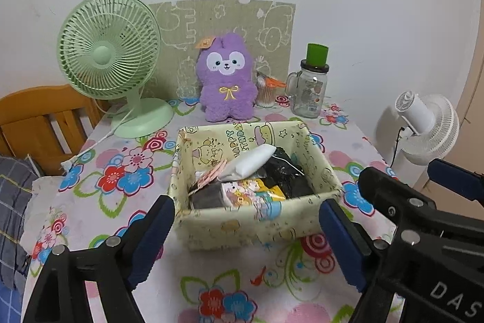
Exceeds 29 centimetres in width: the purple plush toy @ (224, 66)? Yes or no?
No.

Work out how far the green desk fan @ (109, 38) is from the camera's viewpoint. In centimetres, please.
Roughly 27.9 centimetres.

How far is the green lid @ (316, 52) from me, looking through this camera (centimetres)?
Roughly 45.0 centimetres.

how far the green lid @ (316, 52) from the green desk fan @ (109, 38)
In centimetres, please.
Roughly 43.7 centimetres.

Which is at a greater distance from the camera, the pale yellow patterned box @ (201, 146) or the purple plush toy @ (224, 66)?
The purple plush toy.

